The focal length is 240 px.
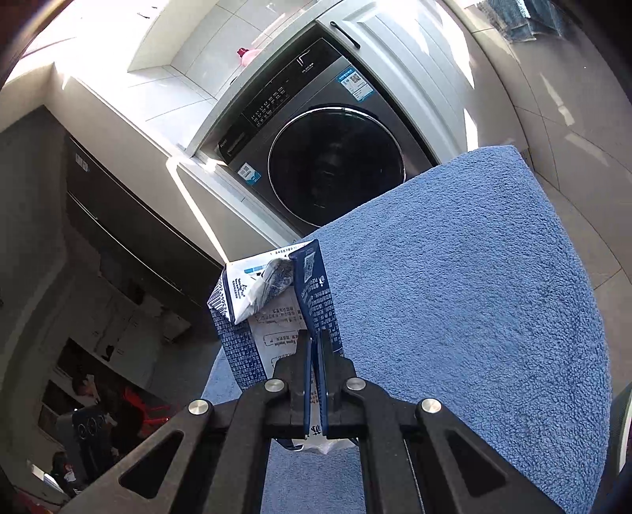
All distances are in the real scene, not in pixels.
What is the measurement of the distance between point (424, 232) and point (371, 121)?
0.559 m

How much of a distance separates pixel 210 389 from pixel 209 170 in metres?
0.829

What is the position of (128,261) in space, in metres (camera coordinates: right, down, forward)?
(-1.300, -0.102, 1.361)

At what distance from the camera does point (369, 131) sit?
0.652 metres

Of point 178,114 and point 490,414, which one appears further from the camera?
point 178,114

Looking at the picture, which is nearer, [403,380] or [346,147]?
[403,380]

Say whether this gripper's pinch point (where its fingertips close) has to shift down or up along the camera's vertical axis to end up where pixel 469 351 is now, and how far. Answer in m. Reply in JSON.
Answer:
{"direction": "down", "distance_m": 0.021}

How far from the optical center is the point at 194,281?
1.373 m

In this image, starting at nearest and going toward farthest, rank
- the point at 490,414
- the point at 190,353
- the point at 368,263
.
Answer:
the point at 490,414 < the point at 368,263 < the point at 190,353

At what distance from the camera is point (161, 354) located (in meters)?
3.412

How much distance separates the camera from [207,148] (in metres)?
0.825

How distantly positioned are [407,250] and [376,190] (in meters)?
0.609

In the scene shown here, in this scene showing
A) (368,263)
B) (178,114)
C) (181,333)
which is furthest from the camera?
(181,333)

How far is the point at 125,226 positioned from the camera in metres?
1.111

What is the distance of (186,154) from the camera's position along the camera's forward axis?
2.649 feet

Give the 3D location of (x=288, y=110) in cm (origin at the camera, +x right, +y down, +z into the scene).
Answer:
(-7.5, -53.1, 64.9)

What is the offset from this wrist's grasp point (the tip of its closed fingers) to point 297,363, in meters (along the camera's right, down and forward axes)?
(-0.007, 0.000, -0.033)

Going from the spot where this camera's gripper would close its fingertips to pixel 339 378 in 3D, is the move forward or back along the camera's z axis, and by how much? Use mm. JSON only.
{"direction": "back", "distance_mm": 42}

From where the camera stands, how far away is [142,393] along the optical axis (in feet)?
9.176

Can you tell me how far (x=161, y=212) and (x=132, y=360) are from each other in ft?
12.008

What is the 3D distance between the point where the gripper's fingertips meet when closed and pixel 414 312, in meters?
0.126

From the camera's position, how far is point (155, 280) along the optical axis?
1.481 metres

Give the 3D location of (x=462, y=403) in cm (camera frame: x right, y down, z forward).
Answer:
(10.5, 8.9, 12.9)

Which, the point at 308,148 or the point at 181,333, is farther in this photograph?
the point at 181,333

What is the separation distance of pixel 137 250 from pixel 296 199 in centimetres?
112.9

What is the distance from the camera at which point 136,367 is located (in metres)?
3.148

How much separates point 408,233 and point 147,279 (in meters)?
1.793
